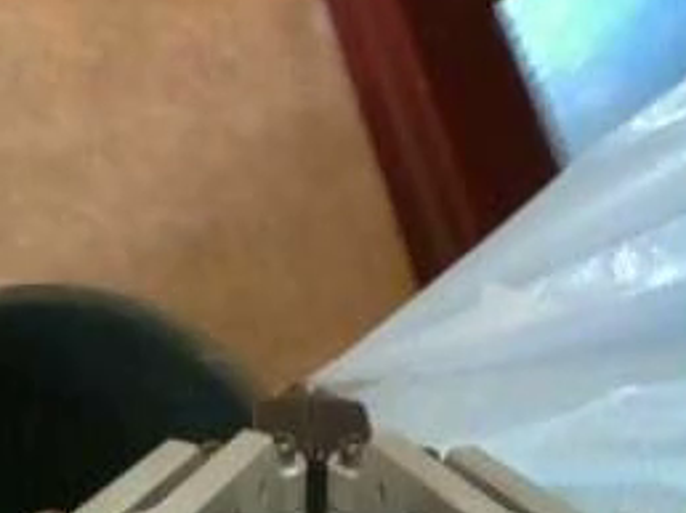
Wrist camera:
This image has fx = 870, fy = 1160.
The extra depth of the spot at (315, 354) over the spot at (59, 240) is 0.097 metres.
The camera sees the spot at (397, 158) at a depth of 0.739 metres.
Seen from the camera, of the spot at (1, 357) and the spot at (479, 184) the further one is the spot at (479, 184).
